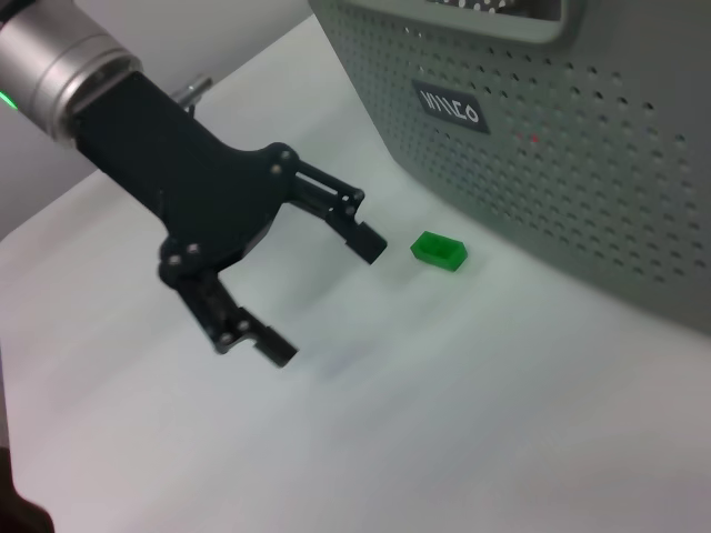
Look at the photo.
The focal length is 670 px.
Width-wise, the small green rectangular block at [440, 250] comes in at 0.018 m.
